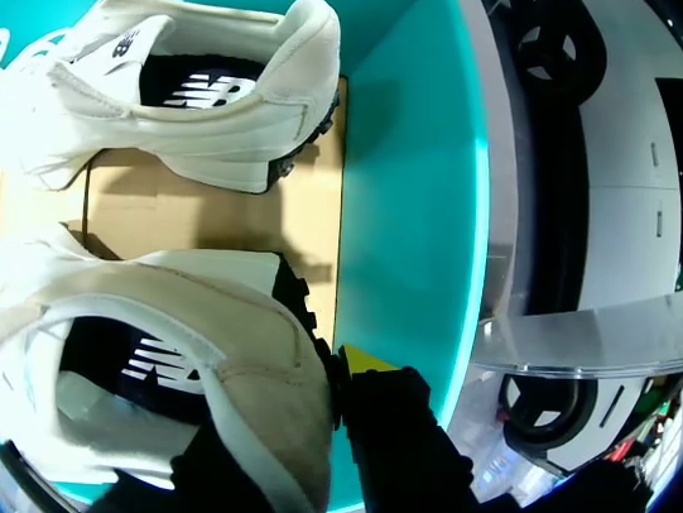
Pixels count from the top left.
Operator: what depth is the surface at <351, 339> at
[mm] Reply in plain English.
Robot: In camera coordinates, the surface at <351, 339> has a depth of 190 mm.
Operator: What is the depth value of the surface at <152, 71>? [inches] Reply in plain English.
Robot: Looking through the camera, the surface at <152, 71> is about 4.2 in away.
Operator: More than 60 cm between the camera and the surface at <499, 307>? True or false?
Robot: False.
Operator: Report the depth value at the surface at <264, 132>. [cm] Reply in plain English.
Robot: The range from the camera to the surface at <264, 132> is 10.8 cm.
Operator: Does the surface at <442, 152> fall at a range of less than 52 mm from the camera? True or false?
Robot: False.
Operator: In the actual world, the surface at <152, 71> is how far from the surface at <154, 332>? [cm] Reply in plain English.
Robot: The distance of the surface at <152, 71> from the surface at <154, 332> is about 15.8 cm.
